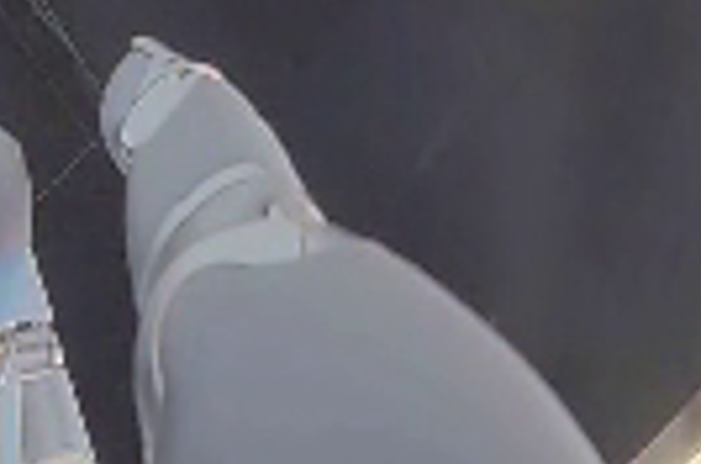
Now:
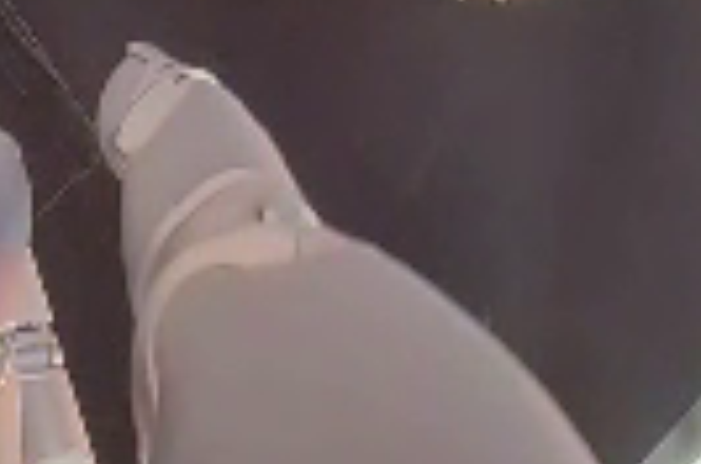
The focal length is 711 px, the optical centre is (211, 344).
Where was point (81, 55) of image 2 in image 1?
[96, 28]
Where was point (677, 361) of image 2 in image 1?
[684, 345]
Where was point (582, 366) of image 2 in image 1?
[589, 347]
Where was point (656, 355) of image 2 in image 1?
[663, 339]
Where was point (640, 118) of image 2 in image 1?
[651, 102]
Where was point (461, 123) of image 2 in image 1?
[472, 102]
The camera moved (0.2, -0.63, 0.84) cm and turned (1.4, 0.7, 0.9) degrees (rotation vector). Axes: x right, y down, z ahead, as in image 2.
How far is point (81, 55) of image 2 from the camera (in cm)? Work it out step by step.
In image 1: (96, 28)
Lens distortion: too large to triangulate
Estimated depth ≈ 95.9 cm
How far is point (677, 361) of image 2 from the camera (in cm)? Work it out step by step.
In image 1: (684, 345)
Lens distortion: too large to triangulate
Estimated depth ≈ 100.2 cm
